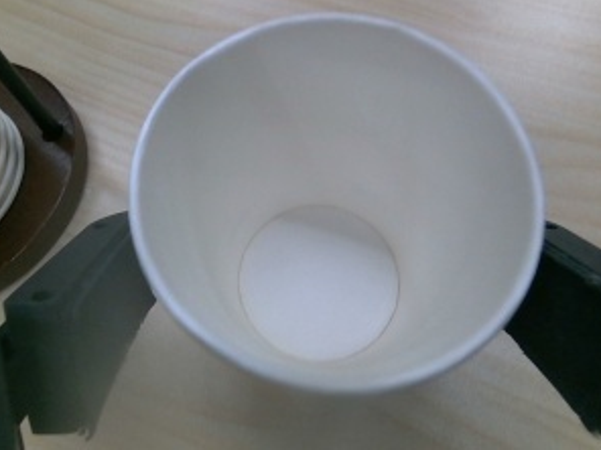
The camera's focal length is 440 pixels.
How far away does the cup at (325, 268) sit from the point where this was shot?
151 millimeters
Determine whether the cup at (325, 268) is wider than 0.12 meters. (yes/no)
no
